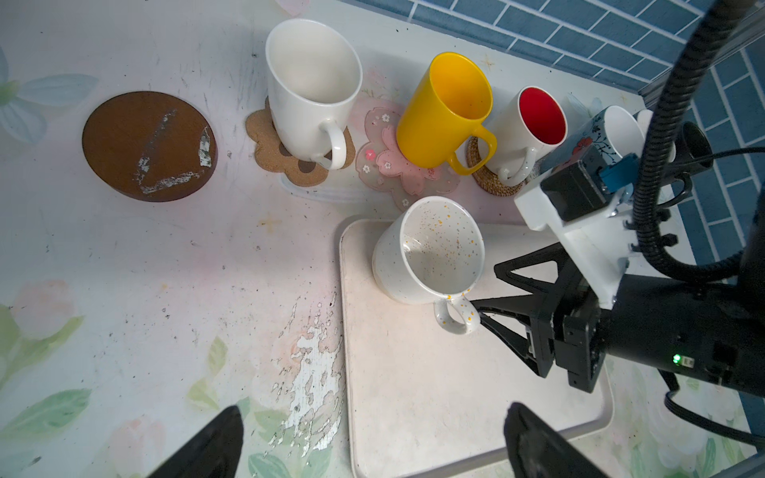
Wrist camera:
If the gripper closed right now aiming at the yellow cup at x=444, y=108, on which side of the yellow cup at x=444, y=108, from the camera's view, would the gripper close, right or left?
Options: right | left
left
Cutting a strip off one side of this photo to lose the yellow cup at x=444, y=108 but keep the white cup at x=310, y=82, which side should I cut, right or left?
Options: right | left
right
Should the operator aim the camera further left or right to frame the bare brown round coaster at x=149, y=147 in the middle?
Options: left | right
left
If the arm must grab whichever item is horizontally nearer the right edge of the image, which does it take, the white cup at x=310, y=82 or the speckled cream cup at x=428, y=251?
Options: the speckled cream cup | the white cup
the speckled cream cup
